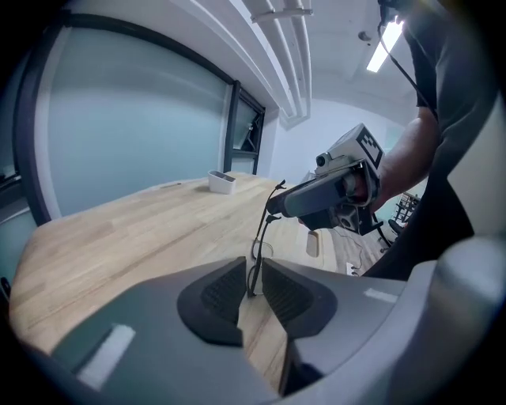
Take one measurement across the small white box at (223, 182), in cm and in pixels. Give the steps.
Physical span ≈ 13.5 cm
Opposite edges: (208, 182), (236, 182)
Span in pixels = 236 - 208 = 28 px
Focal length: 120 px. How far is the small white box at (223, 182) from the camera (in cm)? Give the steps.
Distance from the camera = focal length × physical span / span in pixels = 120 × 13.5 / 28 = 57.9 cm
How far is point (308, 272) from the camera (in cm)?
7.5
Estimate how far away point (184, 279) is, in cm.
6.1
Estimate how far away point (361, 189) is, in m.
0.122
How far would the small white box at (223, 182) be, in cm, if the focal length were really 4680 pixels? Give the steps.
Distance from the camera = focal length × physical span / span in pixels = 4680 × 13.5 / 28 = 2256.4 cm
